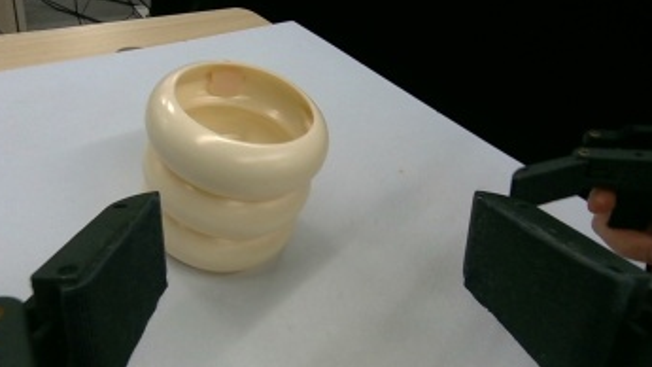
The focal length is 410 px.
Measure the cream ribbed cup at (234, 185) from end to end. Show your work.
Actual size: about 12.9 cm
Opposite edges: (231, 272), (239, 64)
Size in pixels = sqrt((239 - 231)^2 + (272 - 64)^2) = 208 px
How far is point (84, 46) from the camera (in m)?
0.45
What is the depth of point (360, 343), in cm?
25.4
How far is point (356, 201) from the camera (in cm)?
35.2
